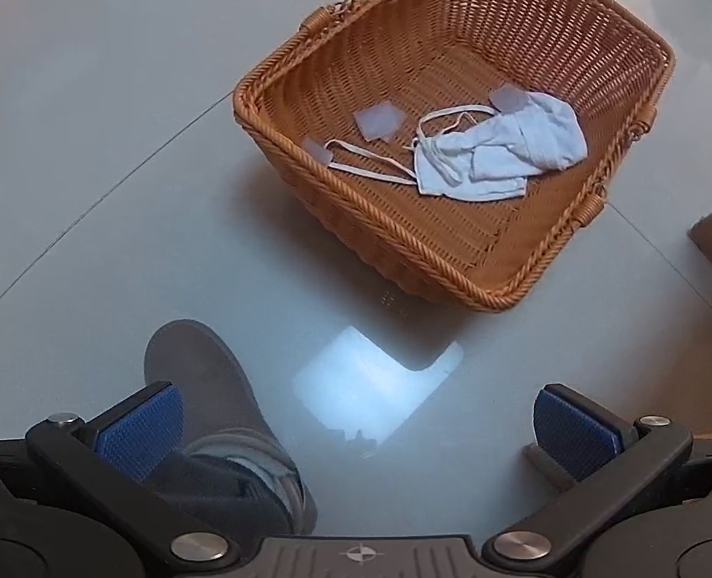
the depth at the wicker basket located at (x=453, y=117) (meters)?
0.664 m

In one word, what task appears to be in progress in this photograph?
Tidying

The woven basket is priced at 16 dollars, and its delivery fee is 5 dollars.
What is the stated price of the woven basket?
The woven basket is priced at 16 dollars.

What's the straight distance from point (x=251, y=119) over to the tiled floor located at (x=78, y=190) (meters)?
0.315 m

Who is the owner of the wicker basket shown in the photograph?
The photograph cannot show this.

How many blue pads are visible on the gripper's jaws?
Two blue pads

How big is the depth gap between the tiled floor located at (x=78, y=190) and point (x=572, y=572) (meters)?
0.556 m

